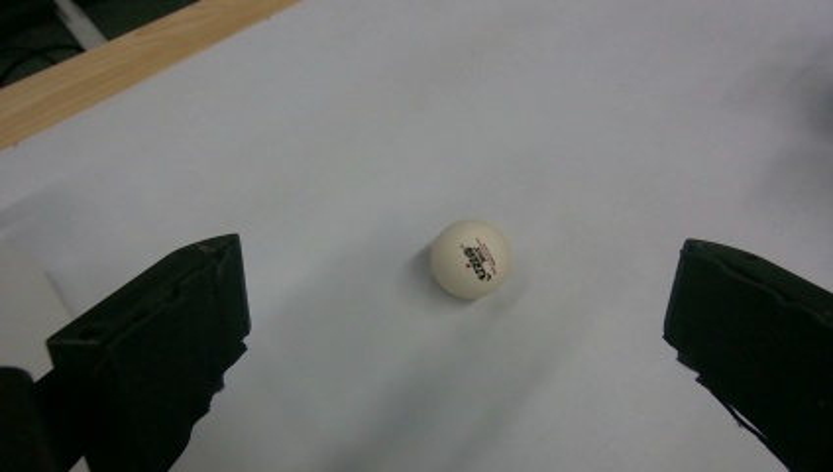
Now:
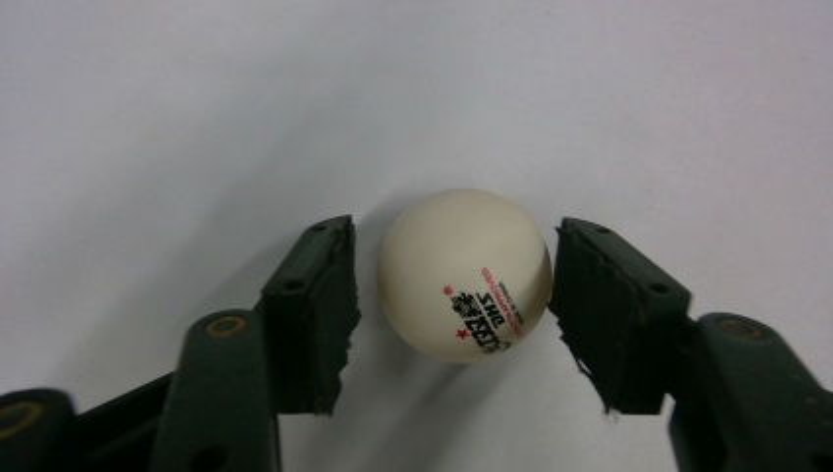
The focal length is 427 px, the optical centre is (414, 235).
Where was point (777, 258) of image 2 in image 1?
[644, 274]
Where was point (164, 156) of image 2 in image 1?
[333, 214]
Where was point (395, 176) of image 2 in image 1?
[440, 226]
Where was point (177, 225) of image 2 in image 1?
[336, 242]
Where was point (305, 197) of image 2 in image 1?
[396, 234]
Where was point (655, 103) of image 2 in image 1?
[570, 200]
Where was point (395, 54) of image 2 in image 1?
[441, 177]
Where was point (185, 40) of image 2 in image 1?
[347, 169]
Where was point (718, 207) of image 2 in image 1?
[608, 248]
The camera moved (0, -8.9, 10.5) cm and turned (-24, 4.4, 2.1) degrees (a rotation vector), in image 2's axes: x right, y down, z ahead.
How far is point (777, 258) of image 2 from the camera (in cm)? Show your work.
In image 1: (644, 274)
Lens distortion: small
Without the rotation = (644, 274) rotated by (24, -4.4, -2.1) degrees = (612, 83)
Parallax in y = 83 - 258 = -175 px
Pixels from centre = 83 - 235 = -152 px
Depth = (focal length × move down - pixels from centre × move ahead) / parallax = (427 × (-8.9) - (-152) × 10.5) / (-175) = (-3800.3 - (-1596)) / (-175) = -2204.3 / (-175) = 12.6 cm
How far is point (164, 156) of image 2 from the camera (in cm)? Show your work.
In image 1: (333, 214)
Lens distortion: small
Without the rotation = (333, 214) rotated by (24, -4.4, -2.1) degrees = (282, 21)
Parallax in y = 21 - 156 = -135 px
Pixels from centre = 21 - 235 = -214 px
Depth = (focal length × move down - pixels from centre × move ahead) / parallax = (427 × (-8.9) - (-214) × 10.5) / (-135) = (-3800.3 - (-2247)) / (-135) = -1553.3 / (-135) = 11.5 cm
